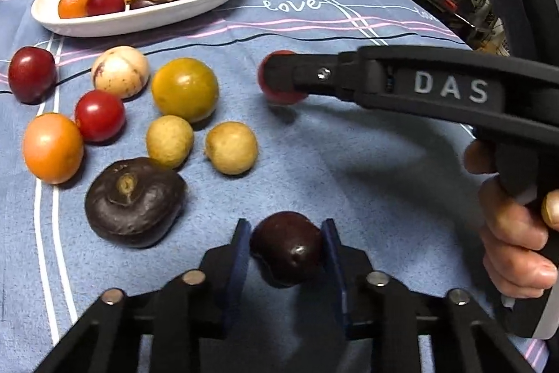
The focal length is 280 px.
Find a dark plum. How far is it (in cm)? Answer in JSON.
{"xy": [286, 246], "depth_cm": 10.7}
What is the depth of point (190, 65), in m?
0.143
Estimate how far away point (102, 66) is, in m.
0.142
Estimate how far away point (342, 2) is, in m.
0.308
